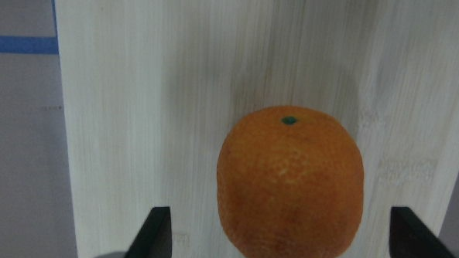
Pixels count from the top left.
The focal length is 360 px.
What horizontal direction, left or right, takes the bamboo cutting board at pixel (205,13) to the orange at pixel (289,165) in this picture?
(A) right
(B) left
Answer:
A
In the camera image, is the bamboo cutting board at pixel (205,13) up or down from the orange at pixel (289,165)?
(A) up
(B) down
Answer:
A
